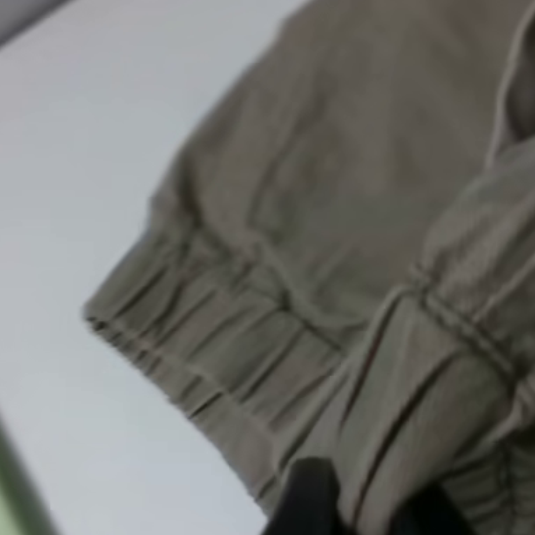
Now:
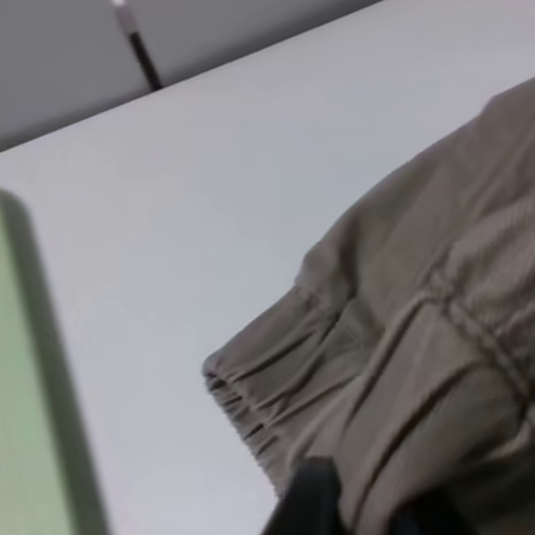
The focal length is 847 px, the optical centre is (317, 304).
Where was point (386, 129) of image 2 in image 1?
[180, 63]
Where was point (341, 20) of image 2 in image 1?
out of view
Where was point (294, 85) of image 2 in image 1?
[93, 38]
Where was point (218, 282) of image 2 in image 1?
[58, 231]
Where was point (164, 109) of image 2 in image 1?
out of view
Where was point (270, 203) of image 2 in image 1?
[90, 151]
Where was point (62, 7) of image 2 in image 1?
out of view
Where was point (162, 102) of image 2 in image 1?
out of view
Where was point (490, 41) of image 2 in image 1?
out of view
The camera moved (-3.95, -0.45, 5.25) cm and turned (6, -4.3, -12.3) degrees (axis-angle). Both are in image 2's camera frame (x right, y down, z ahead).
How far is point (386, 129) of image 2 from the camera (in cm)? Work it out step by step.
In image 1: (180, 63)
Lens distortion: small
Without the rotation = (180, 63) rotated by (-6, 4.3, 12.3) degrees = (290, 141)
Parallax in x = 290 - 386 = -96 px
Pixels from centre = 290 - 317 = -27 px
Depth = (focal length * move right - pixels from centre * move ahead) / parallax = (847 * (-3.95) - (-27) * 5.25) / (-96) = (-3345.65 - (-141.75)) / (-96) = -3203.9 / (-96) = 33.4 cm
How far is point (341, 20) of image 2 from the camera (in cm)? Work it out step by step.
In image 1: out of view, so can't triangulate
Estimated depth ~ 38.4 cm
